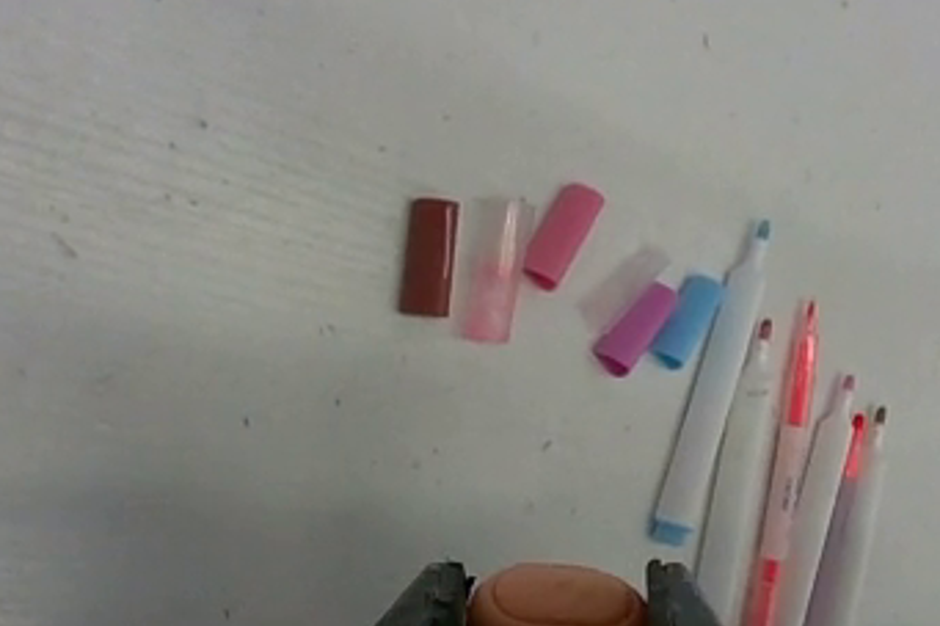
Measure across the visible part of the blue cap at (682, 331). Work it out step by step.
Actual size ≈ 3.2 cm
Edges: (667, 364), (709, 277)
Apparent size = √((709 - 667)² + (364 - 277)²) = 97 px
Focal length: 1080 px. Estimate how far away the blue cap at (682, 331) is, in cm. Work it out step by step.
Depth = focal length · actual size / apparent size = 1080 · 3.2 / 97 = 35.6 cm
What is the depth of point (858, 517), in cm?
41.3
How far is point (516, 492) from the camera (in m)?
0.313
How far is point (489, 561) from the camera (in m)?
0.310
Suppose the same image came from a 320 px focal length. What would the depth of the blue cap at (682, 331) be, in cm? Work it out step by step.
Depth = focal length · actual size / apparent size = 320 · 3.2 / 97 = 10.6 cm
